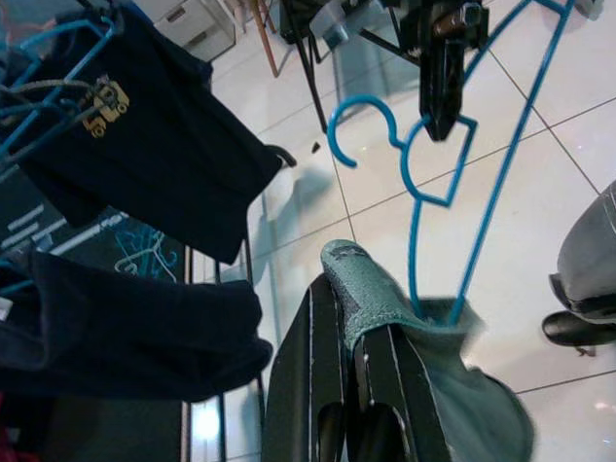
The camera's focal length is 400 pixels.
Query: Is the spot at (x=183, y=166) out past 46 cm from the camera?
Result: yep
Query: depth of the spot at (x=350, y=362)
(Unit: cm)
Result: 7.5 cm
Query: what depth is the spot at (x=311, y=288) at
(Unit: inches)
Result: 3.6 in
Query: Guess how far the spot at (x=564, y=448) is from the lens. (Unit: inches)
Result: 27.2 in
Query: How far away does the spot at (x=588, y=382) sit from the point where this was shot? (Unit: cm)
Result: 71.6 cm
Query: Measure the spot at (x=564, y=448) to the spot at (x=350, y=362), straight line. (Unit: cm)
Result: 84.5 cm
